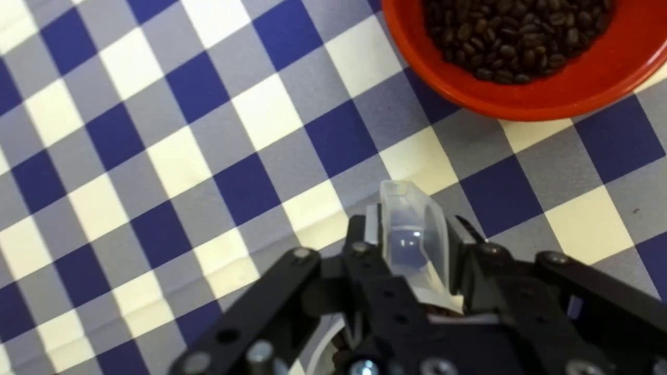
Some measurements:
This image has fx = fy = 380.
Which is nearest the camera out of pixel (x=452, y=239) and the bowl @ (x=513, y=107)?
pixel (x=452, y=239)

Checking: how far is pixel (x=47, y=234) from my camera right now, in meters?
0.323 meters

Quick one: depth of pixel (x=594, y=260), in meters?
0.251 meters

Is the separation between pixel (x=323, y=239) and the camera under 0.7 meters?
yep

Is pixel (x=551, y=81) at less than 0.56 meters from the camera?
yep

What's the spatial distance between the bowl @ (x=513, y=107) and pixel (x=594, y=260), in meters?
0.126 meters

